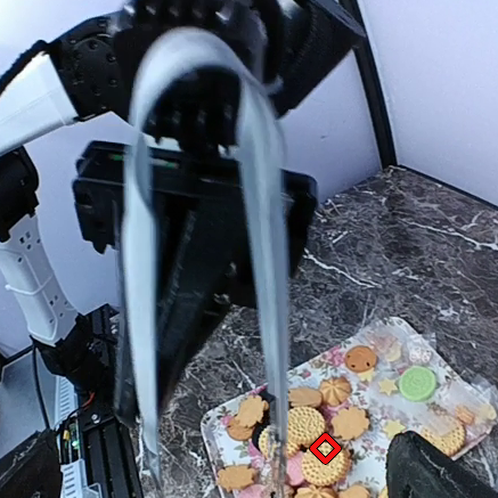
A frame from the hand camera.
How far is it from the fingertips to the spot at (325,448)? 32.4 cm
